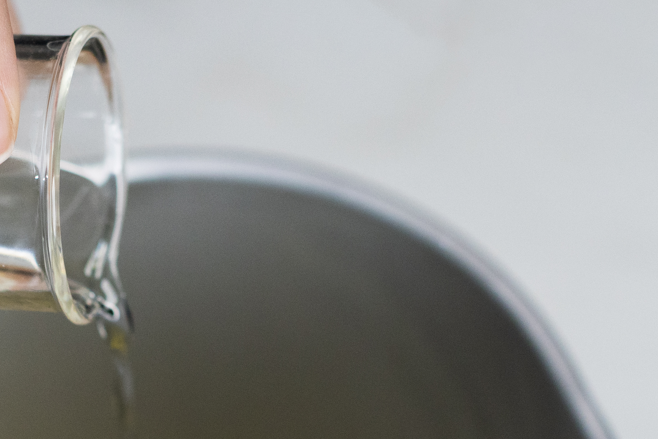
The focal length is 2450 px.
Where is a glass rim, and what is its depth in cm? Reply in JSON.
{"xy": [56, 157], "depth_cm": 39.2}
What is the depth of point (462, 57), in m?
0.594
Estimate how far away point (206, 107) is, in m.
0.592
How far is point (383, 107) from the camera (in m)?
0.591
